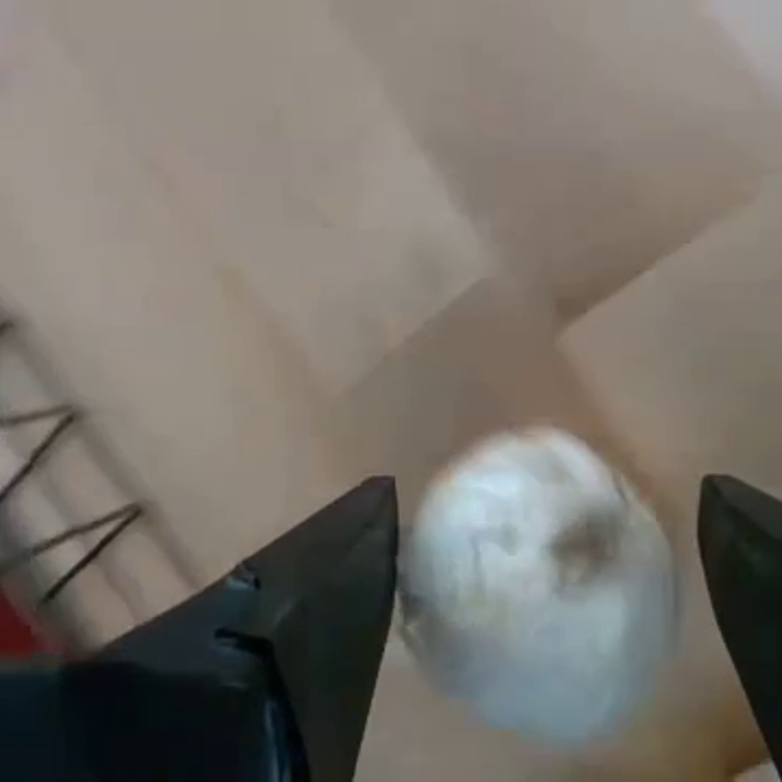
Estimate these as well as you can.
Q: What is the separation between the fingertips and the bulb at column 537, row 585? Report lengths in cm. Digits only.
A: 2.0
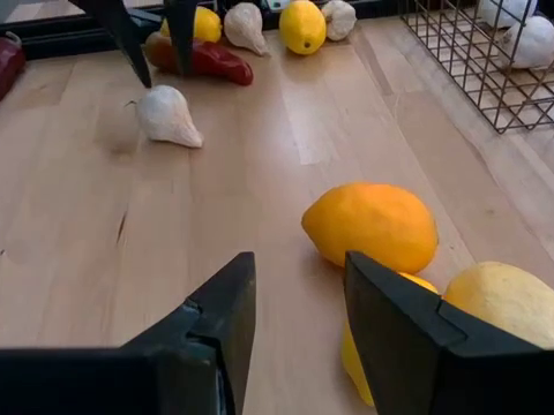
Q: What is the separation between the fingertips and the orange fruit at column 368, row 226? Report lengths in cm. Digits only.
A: 11.2
